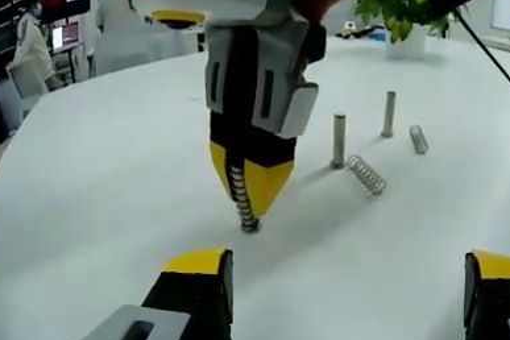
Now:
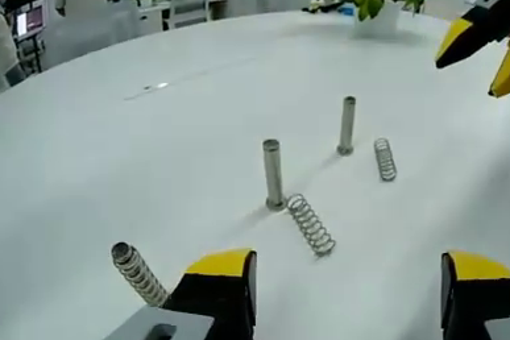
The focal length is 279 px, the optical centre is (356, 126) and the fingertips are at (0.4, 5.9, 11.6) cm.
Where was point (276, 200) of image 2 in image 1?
[337, 162]
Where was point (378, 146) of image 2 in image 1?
[413, 132]
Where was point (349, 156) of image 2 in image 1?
[390, 139]
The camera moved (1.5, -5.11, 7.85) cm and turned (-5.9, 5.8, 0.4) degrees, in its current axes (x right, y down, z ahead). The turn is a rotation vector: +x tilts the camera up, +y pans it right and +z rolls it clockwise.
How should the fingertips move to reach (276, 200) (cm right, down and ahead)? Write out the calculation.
In image 1: (337, 162)
Lens distortion: too large to triangulate
Depth ≈ 20.1 cm
Right of the camera ≈ -6.1 cm
Down from the camera ≈ 5.7 cm
From the fingertips = (right, down, depth) - fingertips = (-6.1, 5.7, 20.1) - (0.4, 5.9, 11.6) = (-6.5, -0.2, 8.5) cm
Would closing now pinch that exact spot? no
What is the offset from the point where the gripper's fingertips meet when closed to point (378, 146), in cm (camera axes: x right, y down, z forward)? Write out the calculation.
In image 1: (413, 132)
Lens distortion: small
With the camera's turn undone = (413, 132) rotated by (5.9, -5.8, -0.4) degrees = (384, 103)
Disparity in y = 103 - 146 = -43 px
Pixels from centre = 103 - 126 = -23 px
Depth = (focal length * move down - pixels from centre * move ahead) / disparity = (279 * (-5.11) - (-23) * 7.85) / (-43) = (-1425.69 - (-180.55)) / (-43) = -1245.14 / (-43) = 29.0 cm
Right of the camera ≈ 2.4 cm
Down from the camera ≈ 2.2 cm
From the fingertips = (right, down, depth) - fingertips = (2.4, 2.2, 29.0) - (0.4, 5.9, 11.6) = (2.0, -3.7, 17.4) cm
Would closing now pinch that exact spot? no
